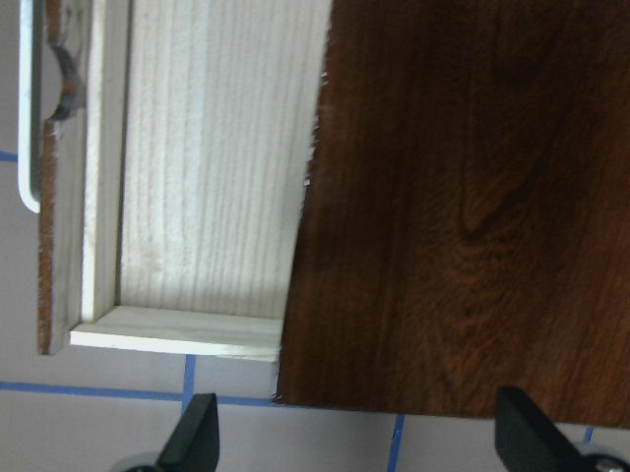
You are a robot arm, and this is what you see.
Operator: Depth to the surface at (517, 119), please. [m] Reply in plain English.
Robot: Somewhere near 0.255m.
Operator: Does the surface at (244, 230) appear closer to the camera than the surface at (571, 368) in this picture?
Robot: no
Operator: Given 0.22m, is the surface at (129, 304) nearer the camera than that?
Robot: no
